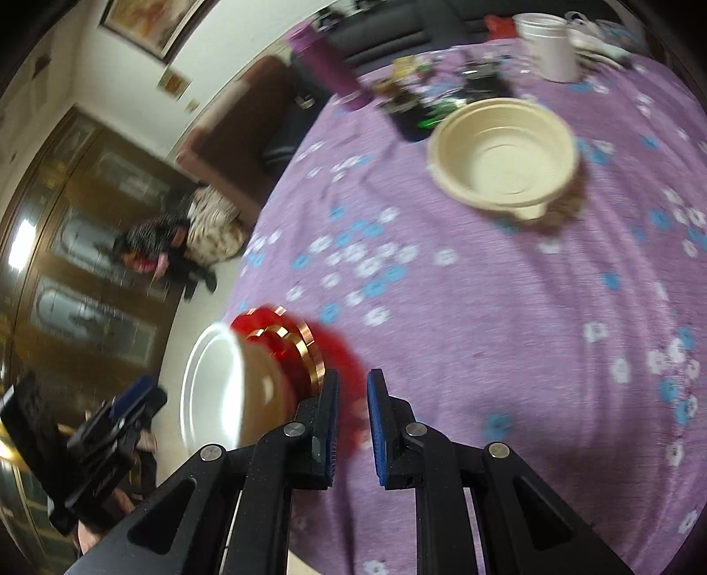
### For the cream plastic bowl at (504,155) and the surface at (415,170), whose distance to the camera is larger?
The surface at (415,170) is the farther one.

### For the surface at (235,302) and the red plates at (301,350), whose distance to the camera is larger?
The surface at (235,302) is the farther one.

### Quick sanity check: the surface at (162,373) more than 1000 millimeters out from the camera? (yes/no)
yes

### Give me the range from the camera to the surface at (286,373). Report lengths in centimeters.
I'd estimate 24.2 centimeters.

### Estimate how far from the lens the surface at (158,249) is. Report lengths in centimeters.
Its depth is about 180.6 centimeters.

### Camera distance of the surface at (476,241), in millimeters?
The depth is 219 millimeters.

